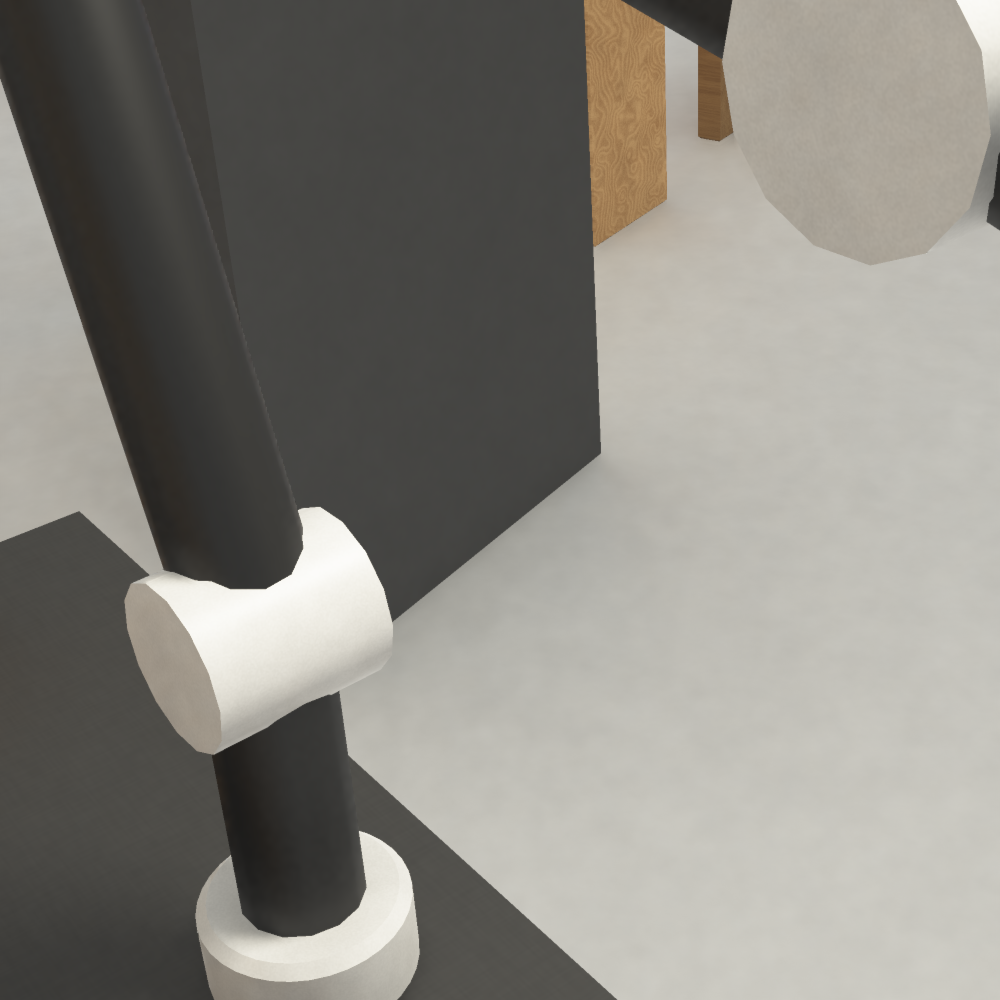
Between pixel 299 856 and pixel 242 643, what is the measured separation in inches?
3.51

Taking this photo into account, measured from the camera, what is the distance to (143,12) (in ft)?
1.560

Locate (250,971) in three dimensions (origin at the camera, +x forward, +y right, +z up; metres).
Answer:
(0.557, -0.080, -0.151)

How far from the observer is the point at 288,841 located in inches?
21.41

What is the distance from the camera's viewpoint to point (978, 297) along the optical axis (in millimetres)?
2472

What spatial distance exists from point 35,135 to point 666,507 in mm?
1615

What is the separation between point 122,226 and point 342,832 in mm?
206

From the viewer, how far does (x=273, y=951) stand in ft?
1.838

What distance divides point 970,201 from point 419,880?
1.394 ft

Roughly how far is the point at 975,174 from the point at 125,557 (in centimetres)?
62.9

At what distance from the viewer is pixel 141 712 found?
28.70 inches

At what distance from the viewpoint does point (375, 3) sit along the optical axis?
1.589m

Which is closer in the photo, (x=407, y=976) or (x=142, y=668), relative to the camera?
(x=142, y=668)

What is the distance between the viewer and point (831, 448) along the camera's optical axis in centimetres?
213.9

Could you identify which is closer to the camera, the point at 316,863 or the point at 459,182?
the point at 316,863

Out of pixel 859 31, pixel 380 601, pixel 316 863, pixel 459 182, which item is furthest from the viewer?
pixel 459 182

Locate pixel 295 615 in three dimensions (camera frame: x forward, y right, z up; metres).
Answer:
(0.504, -0.059, -0.033)

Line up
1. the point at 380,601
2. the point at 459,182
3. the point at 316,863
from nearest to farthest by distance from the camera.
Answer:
the point at 380,601, the point at 316,863, the point at 459,182

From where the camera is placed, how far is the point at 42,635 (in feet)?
2.564

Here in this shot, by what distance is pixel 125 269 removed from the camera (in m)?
0.473

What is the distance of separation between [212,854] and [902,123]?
0.461 meters

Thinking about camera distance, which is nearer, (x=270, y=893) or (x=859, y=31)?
(x=859, y=31)

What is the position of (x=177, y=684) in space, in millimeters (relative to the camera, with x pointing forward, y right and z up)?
(513, -95, -54)
